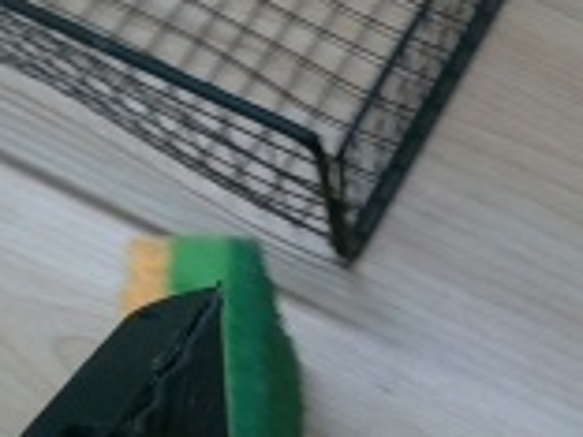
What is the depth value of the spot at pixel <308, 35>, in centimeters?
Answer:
28.5 cm
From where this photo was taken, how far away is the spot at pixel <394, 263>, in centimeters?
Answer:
25.0 cm
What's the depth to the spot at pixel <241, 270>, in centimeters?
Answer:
15.6 cm
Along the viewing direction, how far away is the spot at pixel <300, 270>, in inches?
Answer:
10.0 in
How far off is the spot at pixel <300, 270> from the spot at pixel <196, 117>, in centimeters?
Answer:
6.4 cm
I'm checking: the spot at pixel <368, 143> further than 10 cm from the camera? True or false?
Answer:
True
